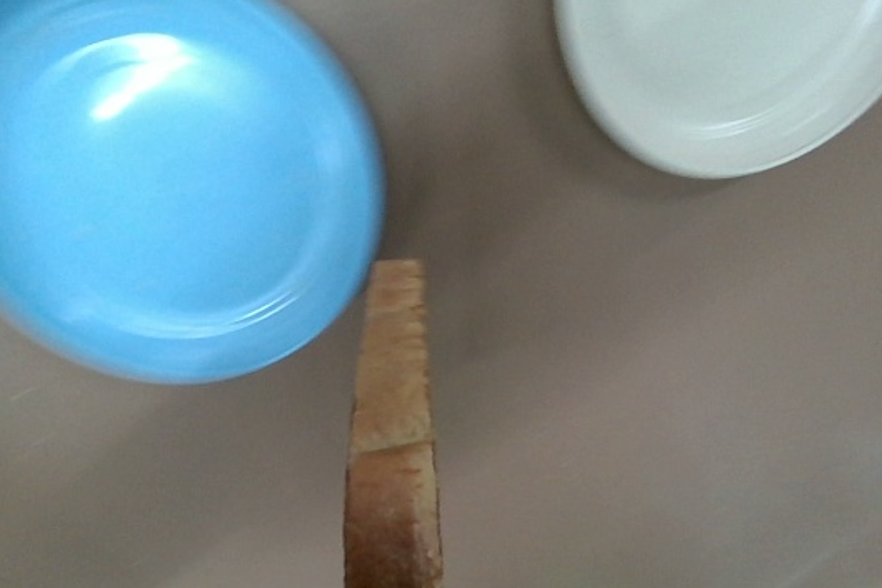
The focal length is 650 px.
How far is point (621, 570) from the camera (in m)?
0.527
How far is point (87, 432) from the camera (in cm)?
38.7
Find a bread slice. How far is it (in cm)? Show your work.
Pixel: (394, 515)
Opposite edges: (347, 463), (434, 463)
Size in the image = 434 − 347 = 87 px
Physical size ≈ 1.7 cm
Distance from the camera = focal length × physical size ÷ size in the image = 650 × 1.7 ÷ 87 = 12.7 cm
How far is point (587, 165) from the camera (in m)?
0.351
